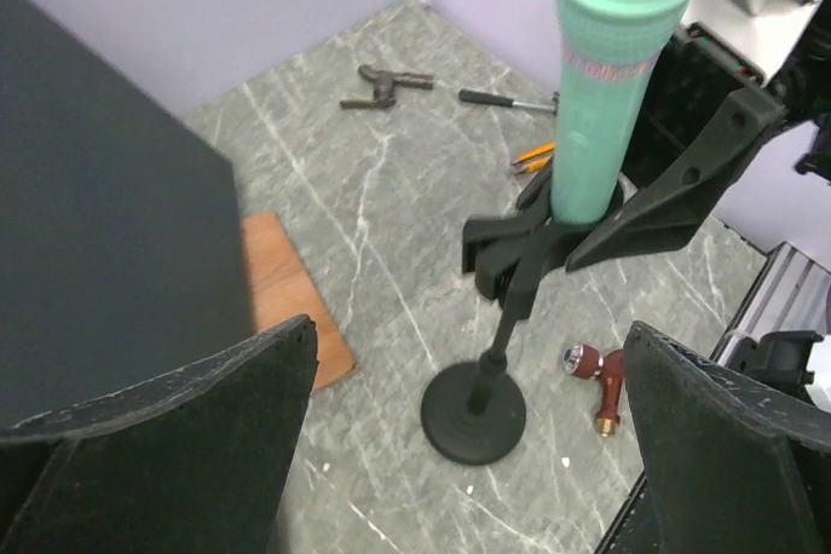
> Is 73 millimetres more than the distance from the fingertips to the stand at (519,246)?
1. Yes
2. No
2. No
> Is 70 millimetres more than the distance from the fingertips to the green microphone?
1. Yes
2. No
2. No
